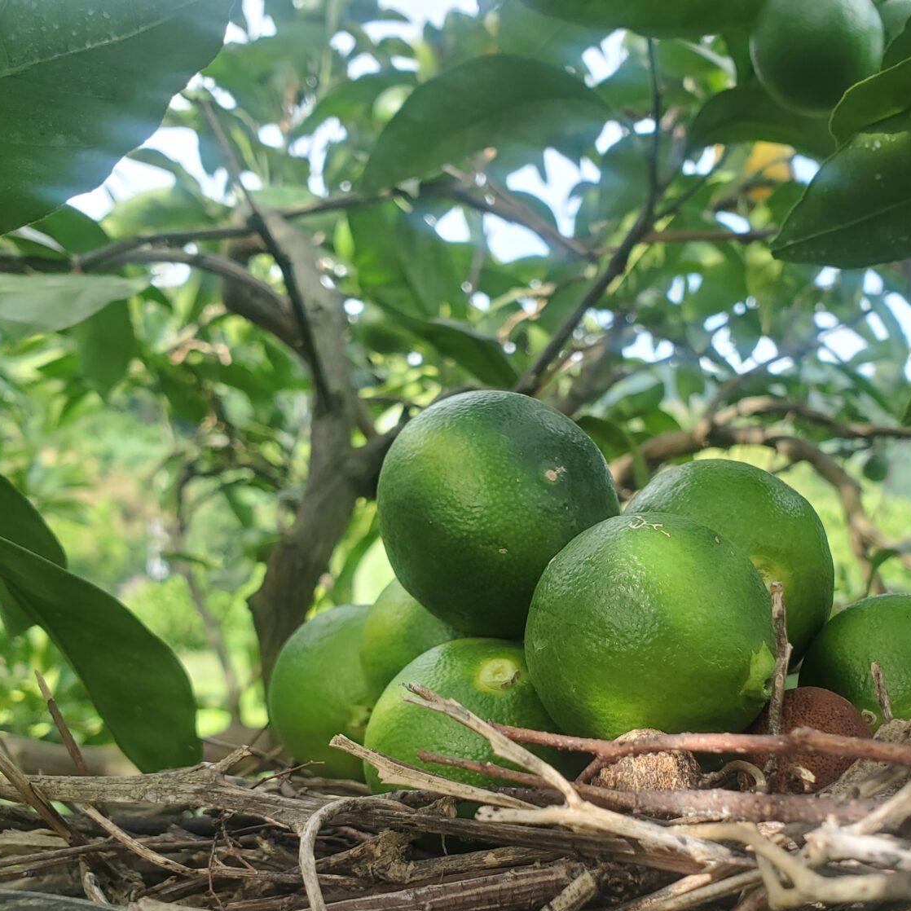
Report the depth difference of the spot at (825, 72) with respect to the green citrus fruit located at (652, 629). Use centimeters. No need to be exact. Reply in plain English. Relative to the green citrus fruit located at (652, 629), the spot at (825, 72) is further back by 10 cm.
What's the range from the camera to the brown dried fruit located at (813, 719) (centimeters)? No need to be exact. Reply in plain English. From the lens, the brown dried fruit located at (813, 719) is about 29 cm away.
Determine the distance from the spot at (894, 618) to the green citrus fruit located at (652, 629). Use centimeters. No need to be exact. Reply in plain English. The spot at (894, 618) and the green citrus fruit located at (652, 629) sit about 7 cm from each other.
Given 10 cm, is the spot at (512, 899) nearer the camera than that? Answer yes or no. no
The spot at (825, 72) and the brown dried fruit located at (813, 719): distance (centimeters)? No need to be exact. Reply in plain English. The spot at (825, 72) and the brown dried fruit located at (813, 719) are 20 cm apart.
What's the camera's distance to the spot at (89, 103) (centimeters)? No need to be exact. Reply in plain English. The z-distance from the camera to the spot at (89, 103) is 29 cm.
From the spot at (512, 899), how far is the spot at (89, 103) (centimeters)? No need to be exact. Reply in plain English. A straight line from the spot at (512, 899) to the spot at (89, 103) would be 19 cm long.
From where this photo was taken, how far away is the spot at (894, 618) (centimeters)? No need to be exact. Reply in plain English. The camera sees the spot at (894, 618) at a depth of 32 cm.
